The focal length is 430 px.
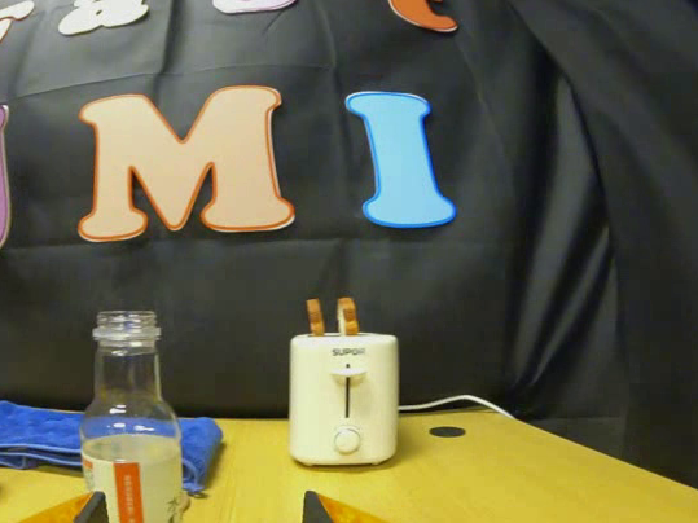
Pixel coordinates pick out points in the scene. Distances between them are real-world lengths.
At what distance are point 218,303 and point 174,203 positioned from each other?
20.8 cm

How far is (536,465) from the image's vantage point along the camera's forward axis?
1.344 ft

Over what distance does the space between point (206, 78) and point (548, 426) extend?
100.1 cm

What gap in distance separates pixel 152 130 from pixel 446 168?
0.537 meters

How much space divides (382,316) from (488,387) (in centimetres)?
26.2

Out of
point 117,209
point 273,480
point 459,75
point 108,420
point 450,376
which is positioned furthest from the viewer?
point 459,75

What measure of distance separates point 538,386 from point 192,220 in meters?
0.728

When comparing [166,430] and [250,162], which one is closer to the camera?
[166,430]

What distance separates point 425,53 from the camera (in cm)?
81.5

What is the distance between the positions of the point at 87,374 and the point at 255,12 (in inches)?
37.60

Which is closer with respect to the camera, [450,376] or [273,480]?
[273,480]

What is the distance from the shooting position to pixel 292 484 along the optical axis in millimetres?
380

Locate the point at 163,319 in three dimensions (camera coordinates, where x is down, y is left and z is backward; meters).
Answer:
(0.107, 0.307, -0.629)

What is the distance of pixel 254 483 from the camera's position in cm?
37.7

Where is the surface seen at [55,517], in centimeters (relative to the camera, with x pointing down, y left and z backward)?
(9.3, 8.7, -8.1)

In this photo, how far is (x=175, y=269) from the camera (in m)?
0.641

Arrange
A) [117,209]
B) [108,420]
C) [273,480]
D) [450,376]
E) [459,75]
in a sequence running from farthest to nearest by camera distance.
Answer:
[459,75], [450,376], [117,209], [273,480], [108,420]

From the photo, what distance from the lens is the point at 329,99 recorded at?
29.27 inches

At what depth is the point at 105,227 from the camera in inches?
24.25

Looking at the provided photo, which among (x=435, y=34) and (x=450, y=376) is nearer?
(x=450, y=376)

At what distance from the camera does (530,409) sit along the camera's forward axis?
71.8 centimetres

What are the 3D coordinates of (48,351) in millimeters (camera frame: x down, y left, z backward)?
(177, 538, -584)

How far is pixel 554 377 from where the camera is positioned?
0.717 meters
